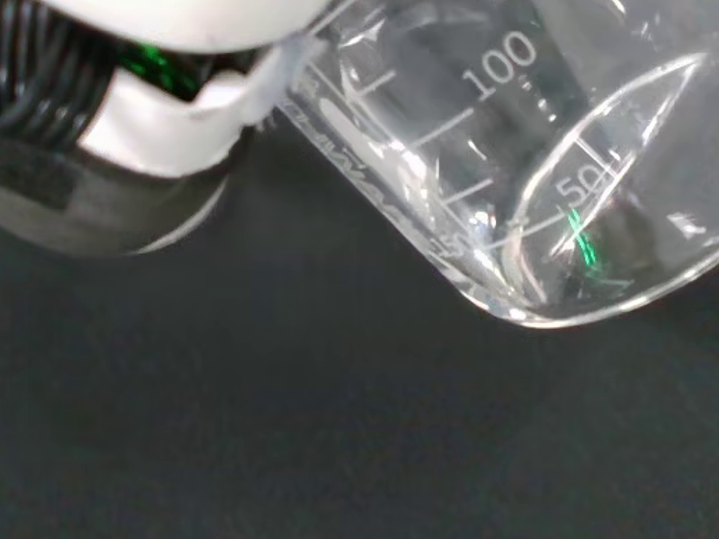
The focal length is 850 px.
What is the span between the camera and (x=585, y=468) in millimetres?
234

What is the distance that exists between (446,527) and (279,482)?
45 millimetres

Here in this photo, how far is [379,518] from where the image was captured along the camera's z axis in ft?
0.732

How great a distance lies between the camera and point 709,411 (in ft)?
0.797

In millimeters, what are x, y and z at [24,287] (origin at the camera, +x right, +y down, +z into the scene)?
(-93, 5, 237)

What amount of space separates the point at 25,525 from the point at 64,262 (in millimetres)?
72

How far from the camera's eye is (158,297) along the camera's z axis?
0.786ft

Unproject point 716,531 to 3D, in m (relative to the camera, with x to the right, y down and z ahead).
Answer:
(0.095, 0.070, 0.231)

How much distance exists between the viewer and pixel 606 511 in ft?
0.754

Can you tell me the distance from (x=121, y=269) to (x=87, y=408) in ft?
0.133

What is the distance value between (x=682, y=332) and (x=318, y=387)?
10.7cm

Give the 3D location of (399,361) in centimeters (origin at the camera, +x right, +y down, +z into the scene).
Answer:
(1.1, 2.6, 23.9)

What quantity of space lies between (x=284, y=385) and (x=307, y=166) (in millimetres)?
68

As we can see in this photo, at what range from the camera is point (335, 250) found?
250 millimetres

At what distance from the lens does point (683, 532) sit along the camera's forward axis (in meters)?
0.230

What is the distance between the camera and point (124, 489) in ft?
0.719

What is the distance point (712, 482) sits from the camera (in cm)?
23.6
